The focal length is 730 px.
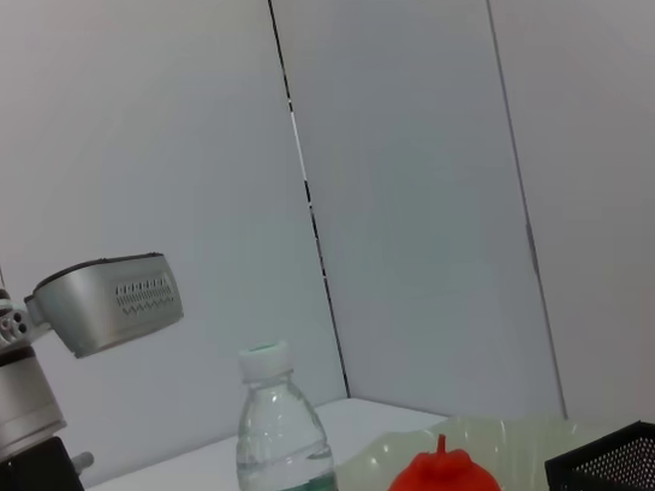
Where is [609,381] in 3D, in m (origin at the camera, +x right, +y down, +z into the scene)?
(0.246, 0.118, 0.635)

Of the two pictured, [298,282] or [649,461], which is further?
[298,282]

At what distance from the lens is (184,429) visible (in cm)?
91.7

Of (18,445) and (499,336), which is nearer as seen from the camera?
(18,445)

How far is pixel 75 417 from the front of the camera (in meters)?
0.858

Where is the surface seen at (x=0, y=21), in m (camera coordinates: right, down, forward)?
(-0.374, -0.257, 0.847)

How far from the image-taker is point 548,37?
2.046 feet

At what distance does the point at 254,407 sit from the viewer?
0.445 meters

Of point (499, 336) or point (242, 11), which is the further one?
point (242, 11)

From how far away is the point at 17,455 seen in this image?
14.74 inches

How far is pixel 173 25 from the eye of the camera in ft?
3.102

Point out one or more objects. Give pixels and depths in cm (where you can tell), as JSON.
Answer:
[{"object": "bottle", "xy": [286, 465], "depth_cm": 43.5}, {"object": "pen holder", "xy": [639, 480]}]

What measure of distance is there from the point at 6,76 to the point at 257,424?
0.600m

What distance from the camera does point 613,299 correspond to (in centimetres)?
61.5

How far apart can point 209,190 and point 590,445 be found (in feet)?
2.204

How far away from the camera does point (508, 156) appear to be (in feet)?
2.254

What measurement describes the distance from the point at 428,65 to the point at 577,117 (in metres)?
0.199

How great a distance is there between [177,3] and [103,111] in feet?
0.582
